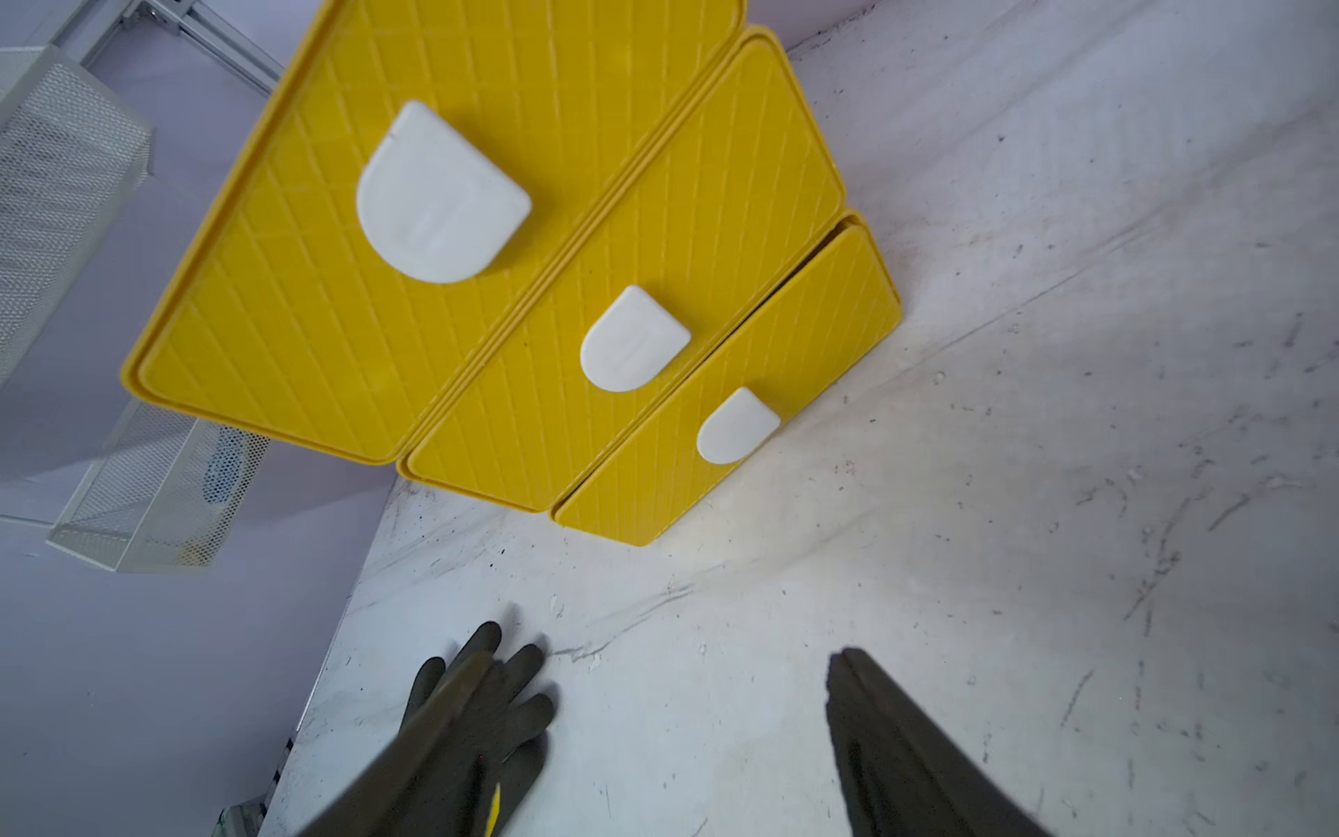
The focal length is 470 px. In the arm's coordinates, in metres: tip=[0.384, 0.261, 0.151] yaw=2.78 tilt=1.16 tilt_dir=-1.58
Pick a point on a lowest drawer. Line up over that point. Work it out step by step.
Lowest drawer: at (811, 327)
Where the gripper would land: (877, 705)
Error right in the image ≈ 0.021 m (as if seen from straight overhead; perspective puts the point's pixel left of the landing spot)
Error up in the image ≈ 0.131 m
Image right, in the arm's axes = (cos(yaw), sin(yaw)) = (cos(2.78), sin(2.78)) = (-0.935, 0.354)
Image up, in the arm's axes = (-sin(yaw), cos(yaw)) = (-0.354, -0.935)
Move = error right · image right + error up · image up = 0.021 · (-0.935, 0.354) + 0.131 · (-0.354, -0.935) = (-0.066, -0.115) m
Goal = tip + move = (0.384, 0.261) + (-0.066, -0.115) = (0.318, 0.146) m
Length of the move = √((-0.066)² + (-0.115)²) = 0.133 m
Lined up already (within 0.02 m)? 0.133 ≥ 0.02, so no
